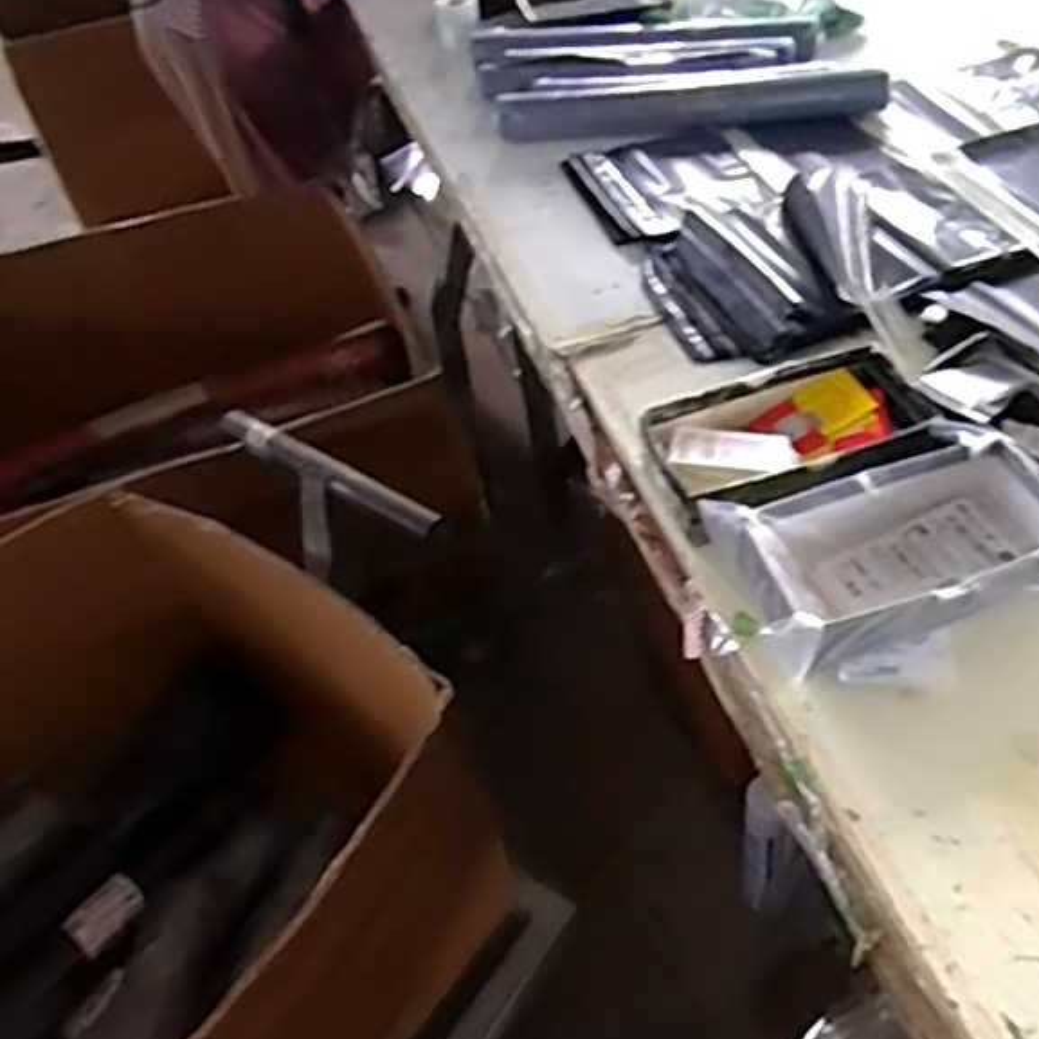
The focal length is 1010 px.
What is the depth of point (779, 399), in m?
0.793
